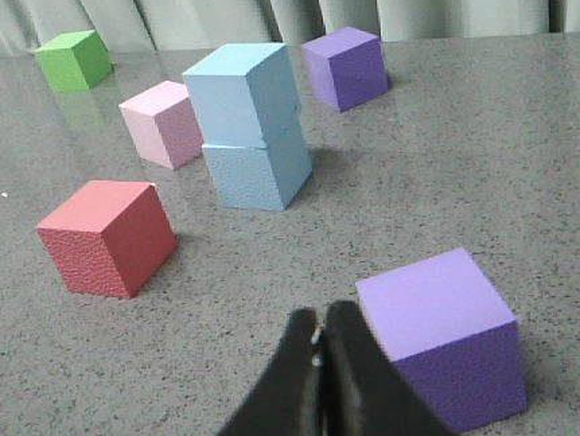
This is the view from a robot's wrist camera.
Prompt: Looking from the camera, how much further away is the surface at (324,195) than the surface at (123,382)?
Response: roughly 0.120m

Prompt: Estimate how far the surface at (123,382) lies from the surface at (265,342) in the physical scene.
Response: roughly 0.090m

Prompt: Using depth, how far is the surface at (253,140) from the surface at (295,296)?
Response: roughly 0.128m

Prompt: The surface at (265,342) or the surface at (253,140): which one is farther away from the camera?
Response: the surface at (253,140)

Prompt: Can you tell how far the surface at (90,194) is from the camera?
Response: roughly 0.503m

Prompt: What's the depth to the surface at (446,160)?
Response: roughly 0.538m

